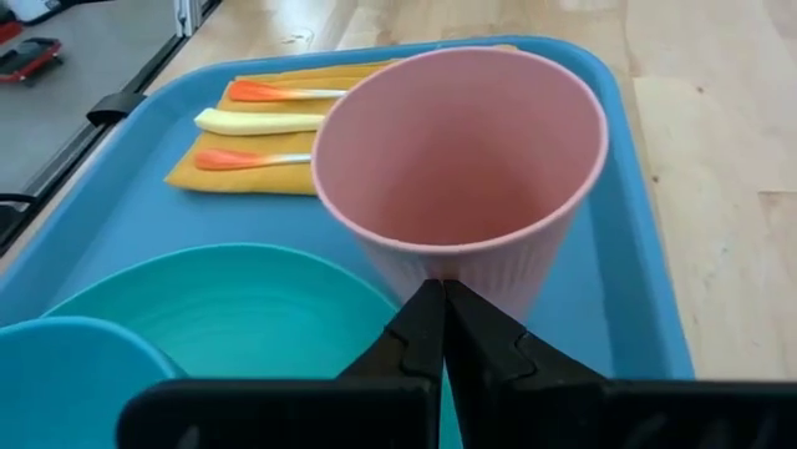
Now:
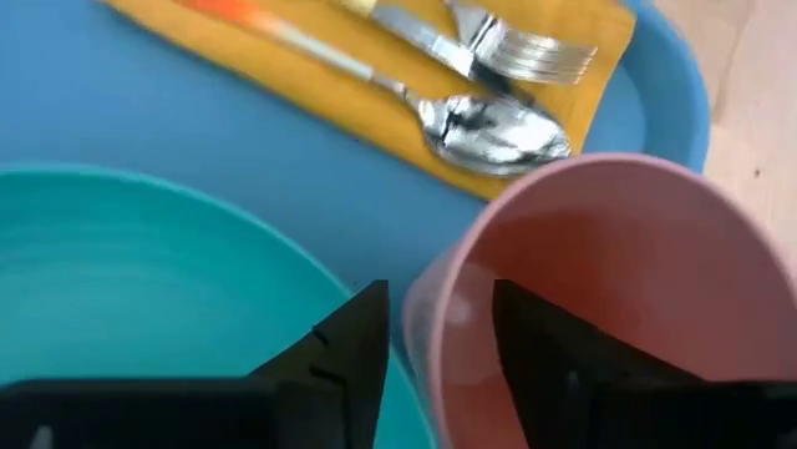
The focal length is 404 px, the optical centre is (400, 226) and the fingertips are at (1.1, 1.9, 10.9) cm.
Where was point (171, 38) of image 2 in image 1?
[218, 190]
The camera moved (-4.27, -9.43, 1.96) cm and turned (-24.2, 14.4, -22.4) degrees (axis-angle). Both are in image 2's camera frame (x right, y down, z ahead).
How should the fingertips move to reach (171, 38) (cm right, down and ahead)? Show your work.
Match in image 1: (218, 190)
Lens distortion: small
Without the rotation = (218, 190) rotated by (24.2, -14.4, 22.4) degrees = (103, -149)
Disparity in y = -149 - 38 = -187 px
Pixels from centre = -149 - 226 = -375 px
Depth = (focal length × move down - pixels from centre × move ahead) / disparity = (404 × (-9.43) - (-375) × 1.96) / (-187) = (-3809.72 - (-735)) / (-187) = -3074.72 / (-187) = 16.4 cm
Right of the camera ≈ -9.4 cm
Down from the camera ≈ -7.8 cm
From the fingertips = (right, down, depth) - fingertips = (-9.4, -7.8, 16.4) - (1.1, 1.9, 10.9) = (-10.5, -9.7, 5.5) cm
Between the fingers? no
